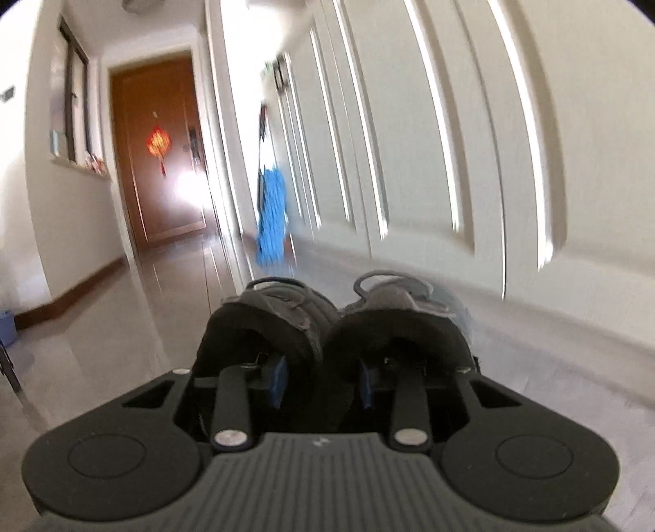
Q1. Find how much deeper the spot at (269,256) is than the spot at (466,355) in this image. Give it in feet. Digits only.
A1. 4.6

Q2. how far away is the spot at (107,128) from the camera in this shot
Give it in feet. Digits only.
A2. 8.0

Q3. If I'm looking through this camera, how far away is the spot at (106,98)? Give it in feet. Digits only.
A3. 7.5

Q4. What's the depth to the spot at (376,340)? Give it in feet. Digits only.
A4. 0.4

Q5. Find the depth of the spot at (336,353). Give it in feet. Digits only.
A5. 0.4

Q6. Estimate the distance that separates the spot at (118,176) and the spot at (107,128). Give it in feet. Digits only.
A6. 2.0

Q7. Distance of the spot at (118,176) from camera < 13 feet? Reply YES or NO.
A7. YES

